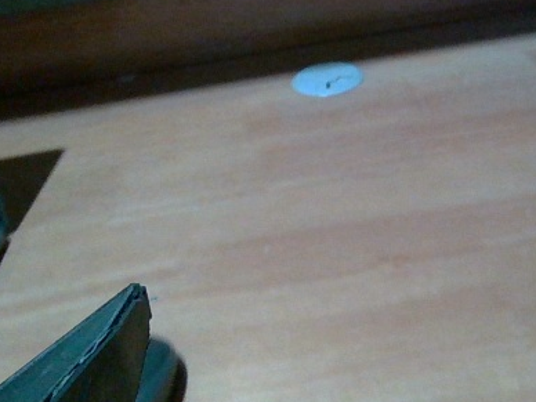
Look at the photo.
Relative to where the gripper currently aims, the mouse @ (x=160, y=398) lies 77 millimetres to the left and 126 millimetres down.
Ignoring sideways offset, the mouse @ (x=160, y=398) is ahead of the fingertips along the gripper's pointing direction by 80 millimetres.
